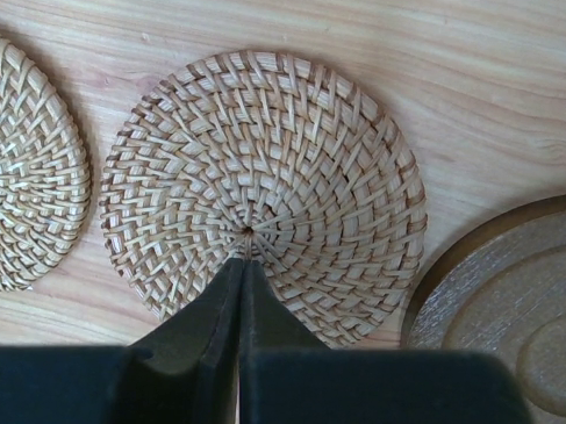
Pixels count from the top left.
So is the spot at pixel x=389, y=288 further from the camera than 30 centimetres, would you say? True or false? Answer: false
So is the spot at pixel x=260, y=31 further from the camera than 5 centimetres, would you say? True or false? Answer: true
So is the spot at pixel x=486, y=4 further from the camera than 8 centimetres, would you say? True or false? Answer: true
